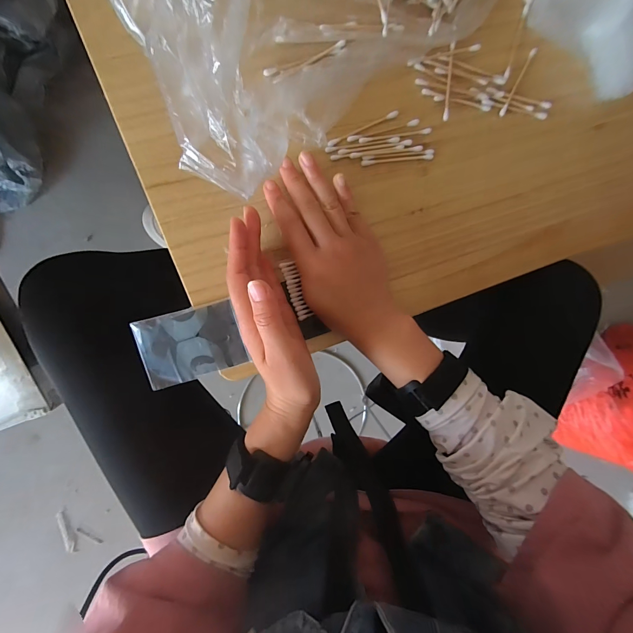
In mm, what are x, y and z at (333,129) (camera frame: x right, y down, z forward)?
(15, -169, 289)

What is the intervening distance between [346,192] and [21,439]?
101.3 centimetres

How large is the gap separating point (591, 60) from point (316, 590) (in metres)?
0.557

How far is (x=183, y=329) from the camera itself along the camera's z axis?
29.4 cm

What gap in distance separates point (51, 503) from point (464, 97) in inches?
46.45

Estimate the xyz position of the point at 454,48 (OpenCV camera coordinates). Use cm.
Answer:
(12.8, -24.9, 29.8)

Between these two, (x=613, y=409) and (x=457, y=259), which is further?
(x=613, y=409)

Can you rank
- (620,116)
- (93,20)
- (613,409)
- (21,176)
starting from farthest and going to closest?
(613,409) → (21,176) → (620,116) → (93,20)

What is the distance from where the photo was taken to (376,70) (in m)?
0.286

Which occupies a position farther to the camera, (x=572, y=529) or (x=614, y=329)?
(x=614, y=329)

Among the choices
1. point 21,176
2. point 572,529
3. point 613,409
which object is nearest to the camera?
point 572,529

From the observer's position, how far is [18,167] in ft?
2.166

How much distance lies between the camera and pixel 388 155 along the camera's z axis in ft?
0.995

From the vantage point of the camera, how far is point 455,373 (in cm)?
27.1

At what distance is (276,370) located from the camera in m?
0.229

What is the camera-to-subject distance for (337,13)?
0.900 ft

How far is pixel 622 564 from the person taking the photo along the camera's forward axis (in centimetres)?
19.6

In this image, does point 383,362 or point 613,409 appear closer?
point 383,362

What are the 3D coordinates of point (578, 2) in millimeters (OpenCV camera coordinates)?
(238, -286, 292)

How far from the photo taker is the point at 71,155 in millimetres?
683

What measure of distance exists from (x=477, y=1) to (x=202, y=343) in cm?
40.0

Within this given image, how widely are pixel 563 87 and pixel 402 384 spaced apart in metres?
0.345

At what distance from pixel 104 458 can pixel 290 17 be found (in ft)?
1.408
